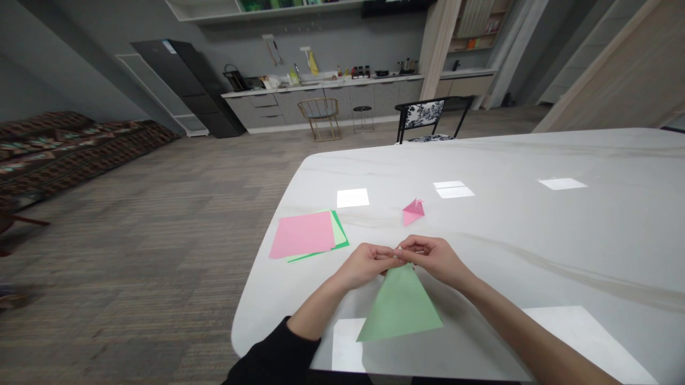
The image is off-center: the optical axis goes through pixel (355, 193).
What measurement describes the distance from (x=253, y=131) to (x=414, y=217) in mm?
3996

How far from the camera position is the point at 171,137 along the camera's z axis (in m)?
3.386

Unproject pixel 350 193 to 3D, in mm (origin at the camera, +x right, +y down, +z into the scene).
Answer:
(-15, -2, 552)

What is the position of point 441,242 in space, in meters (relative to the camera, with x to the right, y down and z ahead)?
(0.141, 0.105, 0.278)

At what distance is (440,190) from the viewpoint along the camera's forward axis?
296.3 centimetres

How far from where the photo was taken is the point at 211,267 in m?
1.122

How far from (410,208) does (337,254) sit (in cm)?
23.8

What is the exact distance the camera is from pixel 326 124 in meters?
2.563

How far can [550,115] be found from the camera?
1.927 m

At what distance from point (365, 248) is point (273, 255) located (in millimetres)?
241

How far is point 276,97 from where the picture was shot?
2.809m

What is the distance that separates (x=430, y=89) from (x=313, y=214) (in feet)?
10.842

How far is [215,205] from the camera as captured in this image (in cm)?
163.6

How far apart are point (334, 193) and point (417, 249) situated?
33.3cm

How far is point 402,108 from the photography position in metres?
1.141

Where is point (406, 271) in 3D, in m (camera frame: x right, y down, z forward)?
(0.084, 0.169, 0.281)

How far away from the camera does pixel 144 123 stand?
3.286 metres

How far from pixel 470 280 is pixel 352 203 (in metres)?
0.359
